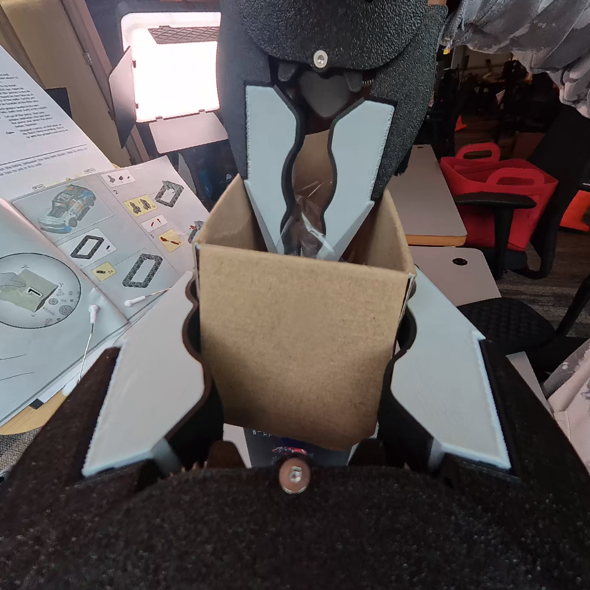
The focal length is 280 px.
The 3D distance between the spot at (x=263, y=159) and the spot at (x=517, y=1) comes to 7.3 inches.
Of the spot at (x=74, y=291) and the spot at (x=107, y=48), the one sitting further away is the spot at (x=107, y=48).
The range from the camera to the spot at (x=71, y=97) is 145.8 inches.
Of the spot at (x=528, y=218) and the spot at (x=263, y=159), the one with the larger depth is the spot at (x=528, y=218).
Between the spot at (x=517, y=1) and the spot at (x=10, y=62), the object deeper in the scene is the spot at (x=10, y=62).
